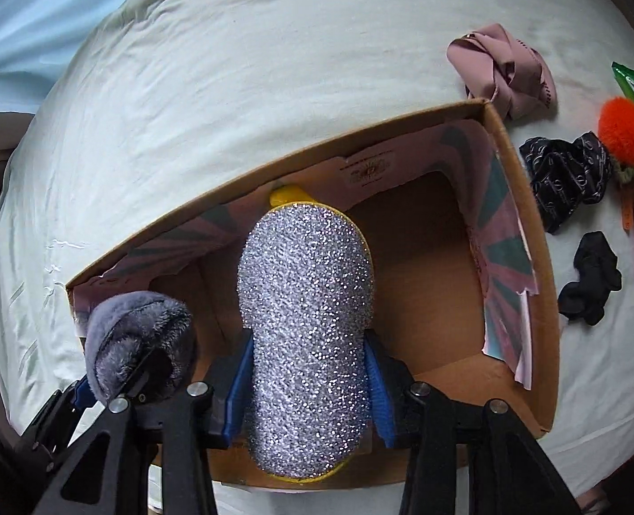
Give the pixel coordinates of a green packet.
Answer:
(631,84)

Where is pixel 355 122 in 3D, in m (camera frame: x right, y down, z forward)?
(0.029, -0.100, 0.184)

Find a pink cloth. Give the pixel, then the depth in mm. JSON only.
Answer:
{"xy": [501, 71], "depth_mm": 124}

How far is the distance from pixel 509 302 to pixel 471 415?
78mm

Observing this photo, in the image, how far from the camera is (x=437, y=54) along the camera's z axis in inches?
6.28

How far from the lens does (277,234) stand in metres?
0.109

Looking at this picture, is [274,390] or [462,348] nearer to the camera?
[274,390]

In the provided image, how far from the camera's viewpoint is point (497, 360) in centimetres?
14.4

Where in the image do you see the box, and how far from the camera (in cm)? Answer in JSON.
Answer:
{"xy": [261, 178], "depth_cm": 10.9}

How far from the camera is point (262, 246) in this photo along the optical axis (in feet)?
0.362

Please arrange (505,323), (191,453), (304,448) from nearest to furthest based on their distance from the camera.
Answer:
(191,453)
(304,448)
(505,323)

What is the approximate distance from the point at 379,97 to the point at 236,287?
0.189m

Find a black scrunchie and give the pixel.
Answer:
[591,276]

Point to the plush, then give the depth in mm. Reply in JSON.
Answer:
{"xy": [136, 338], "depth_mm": 124}

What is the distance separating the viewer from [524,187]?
0.264ft

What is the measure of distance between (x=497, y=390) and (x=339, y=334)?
11.6cm

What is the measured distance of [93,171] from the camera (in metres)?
0.272

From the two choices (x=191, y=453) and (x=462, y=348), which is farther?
(x=462, y=348)

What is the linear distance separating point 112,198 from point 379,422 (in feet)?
1.154

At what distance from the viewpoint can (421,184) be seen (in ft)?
0.561

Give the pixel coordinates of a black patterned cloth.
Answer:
(568, 173)

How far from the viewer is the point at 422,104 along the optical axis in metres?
0.170

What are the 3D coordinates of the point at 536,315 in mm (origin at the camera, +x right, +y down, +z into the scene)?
(96, 24, 89)
